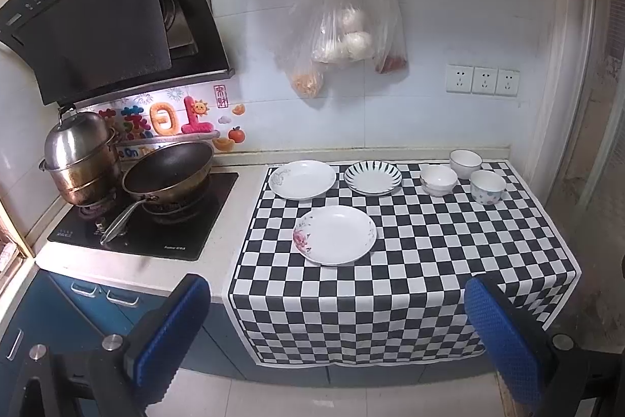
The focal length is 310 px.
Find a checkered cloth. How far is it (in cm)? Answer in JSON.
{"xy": [393, 305], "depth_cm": 62.9}
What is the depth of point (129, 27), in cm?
60.3
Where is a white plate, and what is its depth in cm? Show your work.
Position in the image: (334, 234)
Edges: (293, 235), (376, 235)
Size in the image = 376 − 293 = 83 px
Real size ≈ 20.8 cm
Depth = focal length × real size ÷ size in the image = 310 × 20.8 ÷ 83 = 77.7 cm
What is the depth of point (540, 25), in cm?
76.6
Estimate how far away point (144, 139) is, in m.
1.049
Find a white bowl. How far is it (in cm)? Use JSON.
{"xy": [486, 184], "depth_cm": 88.1}
